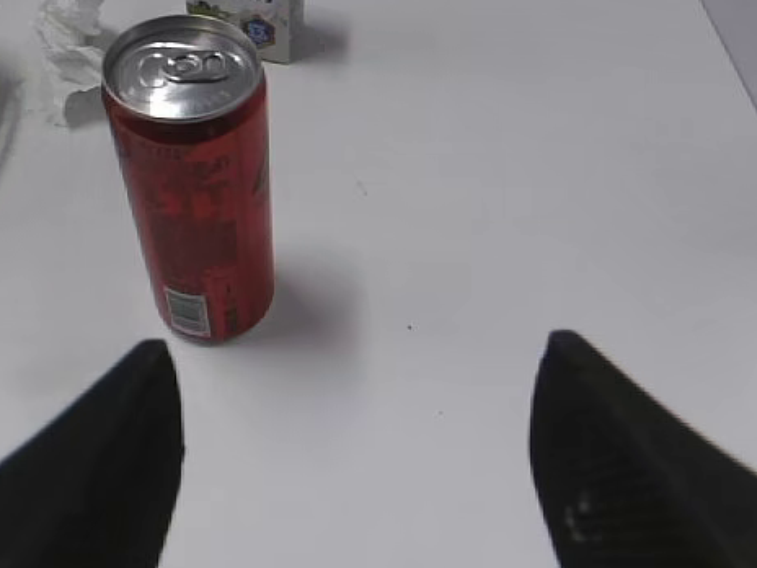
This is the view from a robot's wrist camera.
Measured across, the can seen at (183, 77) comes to 5.0 centimetres.
